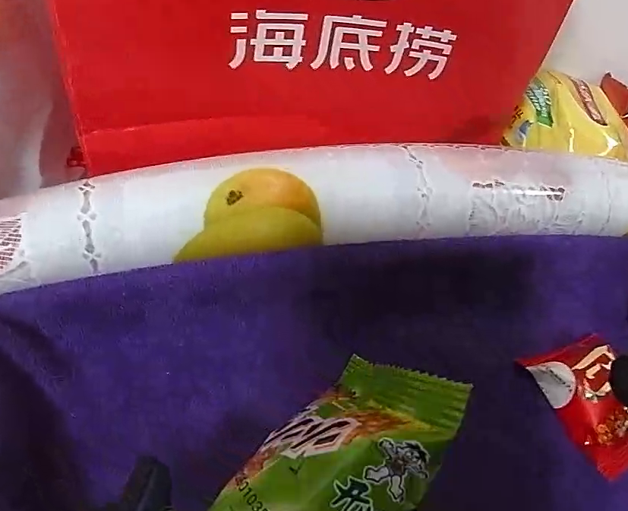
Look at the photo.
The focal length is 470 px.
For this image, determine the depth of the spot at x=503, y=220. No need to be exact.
20 centimetres
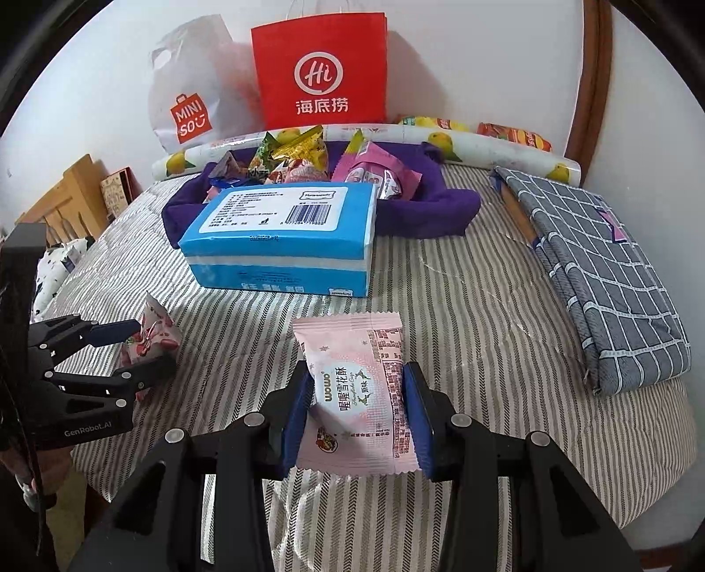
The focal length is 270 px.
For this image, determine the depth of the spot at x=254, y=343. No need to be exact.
18 centimetres
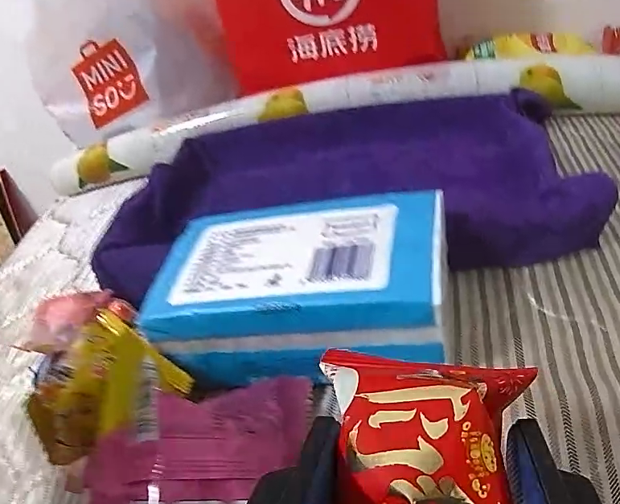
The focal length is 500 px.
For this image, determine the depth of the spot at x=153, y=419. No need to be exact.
17 centimetres
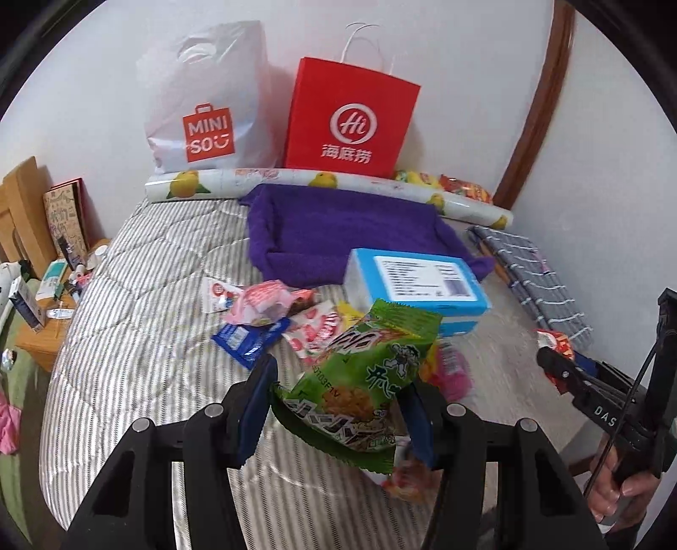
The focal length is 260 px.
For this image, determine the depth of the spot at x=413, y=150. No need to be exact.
58 centimetres
